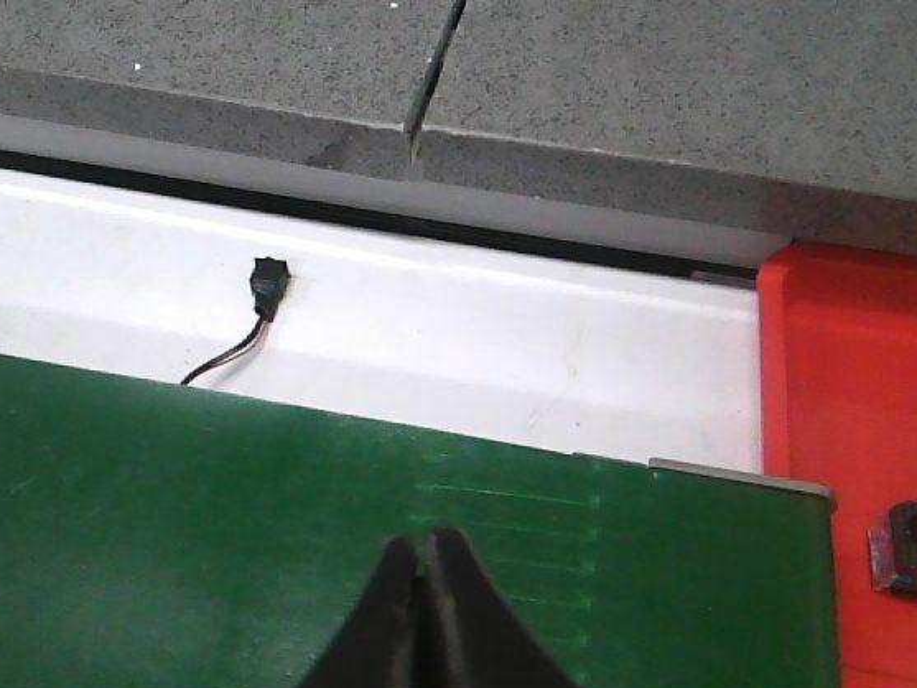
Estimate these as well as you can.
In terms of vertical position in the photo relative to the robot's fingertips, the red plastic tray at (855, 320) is further up.
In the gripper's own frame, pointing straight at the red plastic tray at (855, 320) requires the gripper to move down.
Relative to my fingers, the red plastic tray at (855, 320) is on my right.
